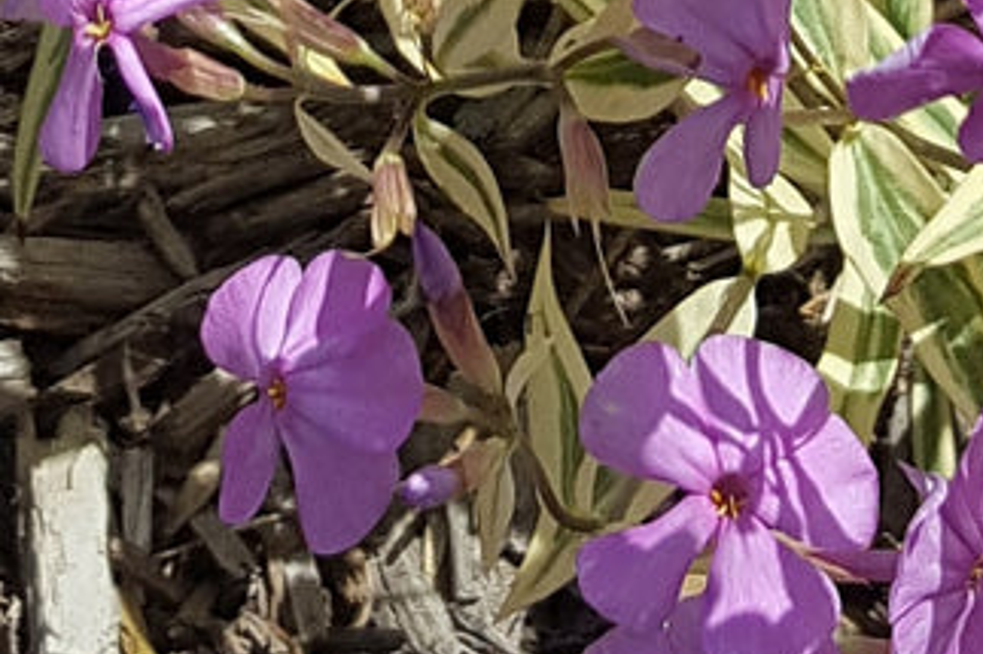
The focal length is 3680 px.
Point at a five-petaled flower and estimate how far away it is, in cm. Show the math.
Pixel: (314, 390)
Edges: (293, 260), (330, 552)
Apparent span = √((330 - 293)² + (552 - 260)²) = 294 px
Actual span ≈ 2.4 cm
Depth = focal length × actual span / apparent span = 3680 × 2.4 / 294 = 30.0 cm
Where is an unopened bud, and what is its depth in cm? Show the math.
Pixel: (582, 165)
Edges: (567, 98), (594, 223)
Apparent span = √((594 - 567)² + (223 - 98)²) = 128 px
Actual span ≈ 1.1 cm
Depth = focal length × actual span / apparent span = 3680 × 1.1 / 128 = 31.6 cm
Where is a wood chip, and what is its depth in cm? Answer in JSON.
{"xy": [68, 579], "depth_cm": 37.6}
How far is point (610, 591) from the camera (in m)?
0.288
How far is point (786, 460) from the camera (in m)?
0.294
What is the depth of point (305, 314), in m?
0.306
